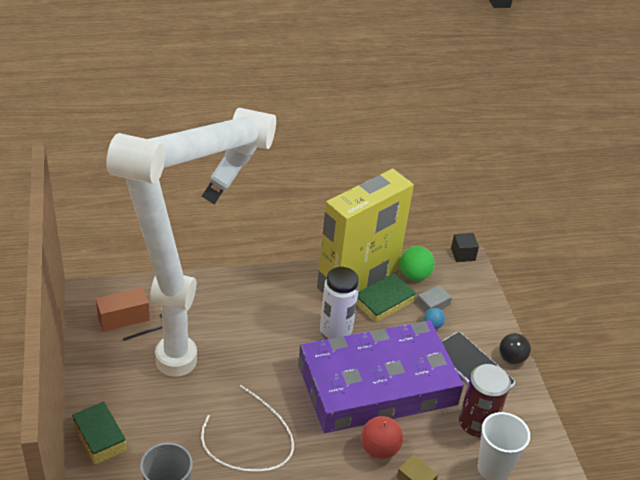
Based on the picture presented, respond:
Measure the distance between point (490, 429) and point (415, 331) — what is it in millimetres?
240

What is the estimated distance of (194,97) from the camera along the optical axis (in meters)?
3.608

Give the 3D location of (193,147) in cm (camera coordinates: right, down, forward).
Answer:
(-17.6, -12.9, 134.8)

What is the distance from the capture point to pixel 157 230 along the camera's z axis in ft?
4.534

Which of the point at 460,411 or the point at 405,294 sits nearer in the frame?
the point at 460,411

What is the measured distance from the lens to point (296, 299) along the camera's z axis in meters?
1.842

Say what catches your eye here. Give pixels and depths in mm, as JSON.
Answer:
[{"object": "cup", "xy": [505, 438], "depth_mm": 1583}, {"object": "can", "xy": [483, 397], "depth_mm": 1565}]

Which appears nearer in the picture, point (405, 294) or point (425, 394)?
point (425, 394)

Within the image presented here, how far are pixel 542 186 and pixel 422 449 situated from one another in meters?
1.940

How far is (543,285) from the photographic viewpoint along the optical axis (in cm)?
301.5

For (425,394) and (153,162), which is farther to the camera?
(425,394)

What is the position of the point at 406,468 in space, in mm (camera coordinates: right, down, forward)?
(139, 367, 1552)

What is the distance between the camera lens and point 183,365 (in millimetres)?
1666

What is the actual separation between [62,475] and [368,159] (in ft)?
6.901

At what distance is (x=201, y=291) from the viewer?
1839 mm

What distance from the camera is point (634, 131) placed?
144.23 inches

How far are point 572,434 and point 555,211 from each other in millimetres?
927

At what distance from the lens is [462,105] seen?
12.149ft
